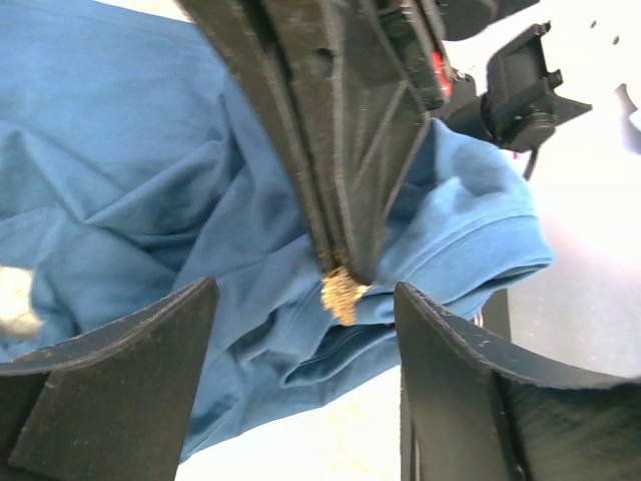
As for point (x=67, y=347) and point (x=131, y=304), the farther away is point (x=131, y=304).
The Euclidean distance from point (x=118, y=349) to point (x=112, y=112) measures 28 cm.
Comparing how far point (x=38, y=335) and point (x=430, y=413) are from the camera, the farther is point (x=38, y=335).
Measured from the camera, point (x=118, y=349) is 8 cm away.
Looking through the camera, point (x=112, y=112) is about 30 cm away.
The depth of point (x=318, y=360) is 27 cm.
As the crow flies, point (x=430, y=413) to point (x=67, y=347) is 8 cm.
